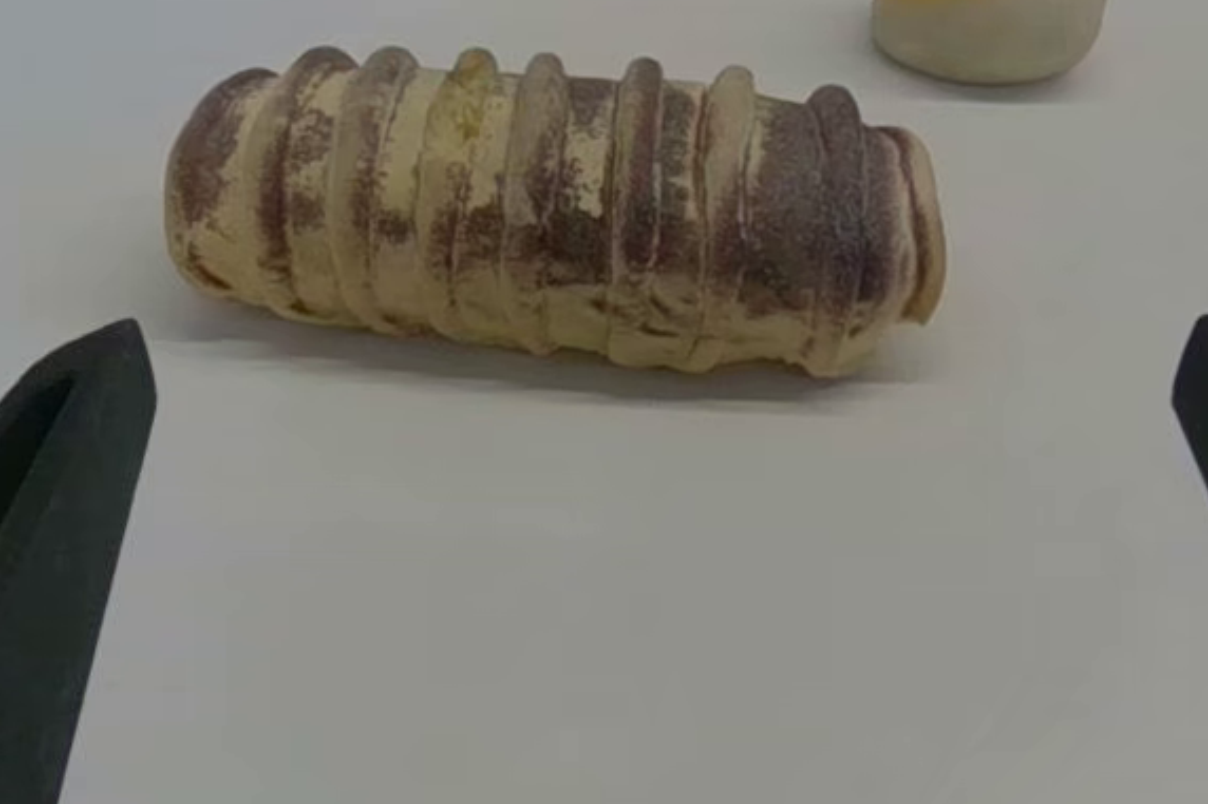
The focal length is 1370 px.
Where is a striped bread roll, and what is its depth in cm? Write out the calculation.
Pixel: (554, 209)
Edge pixels: (166, 169), (944, 243)
Size in pixels = sqrt((944 - 166)^2 + (243 - 169)^2) = 782 px
Physical size ≈ 16.0 cm
Depth = focal length * physical size / size in pixels = 1370 * 16.0 / 782 = 28.0 cm
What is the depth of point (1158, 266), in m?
0.331
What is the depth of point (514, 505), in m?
0.269
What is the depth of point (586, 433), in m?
0.287
